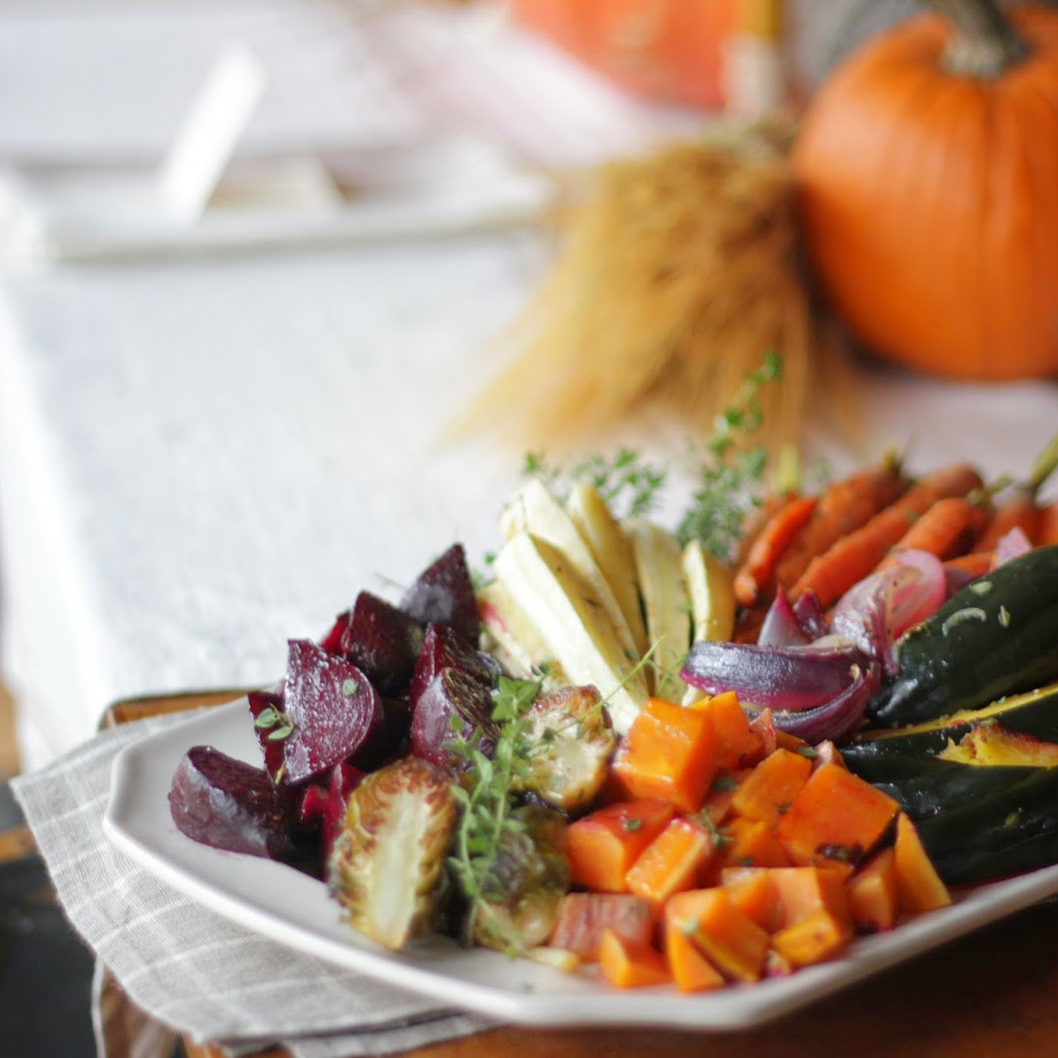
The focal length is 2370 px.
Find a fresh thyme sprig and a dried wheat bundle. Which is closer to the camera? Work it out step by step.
Fresh thyme sprig: at (713, 467), depth ≈ 100.2 cm
Dried wheat bundle: at (668, 301), depth ≈ 122.6 cm
Depths: 100.2 < 122.6
Answer: fresh thyme sprig
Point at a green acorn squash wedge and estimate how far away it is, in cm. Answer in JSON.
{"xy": [1036, 714], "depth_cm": 76.6}
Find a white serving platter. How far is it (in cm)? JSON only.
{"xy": [581, 994], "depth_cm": 68.2}
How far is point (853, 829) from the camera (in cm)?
73.2
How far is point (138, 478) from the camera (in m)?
1.14
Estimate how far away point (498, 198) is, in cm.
147.7
